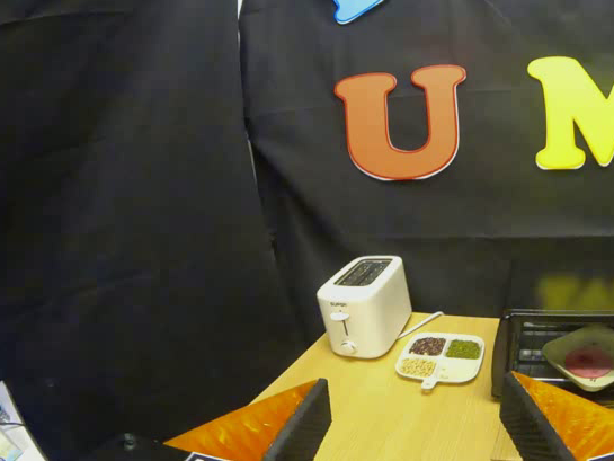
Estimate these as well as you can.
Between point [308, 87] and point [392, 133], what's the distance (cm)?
roughly 24.9 centimetres
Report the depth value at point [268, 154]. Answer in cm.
roughly 86.3 centimetres
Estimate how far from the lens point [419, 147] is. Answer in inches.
roughly 28.3 inches
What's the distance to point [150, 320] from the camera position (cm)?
roughly 69.7 centimetres
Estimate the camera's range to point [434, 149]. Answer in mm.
roughly 702 millimetres
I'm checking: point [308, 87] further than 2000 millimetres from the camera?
no
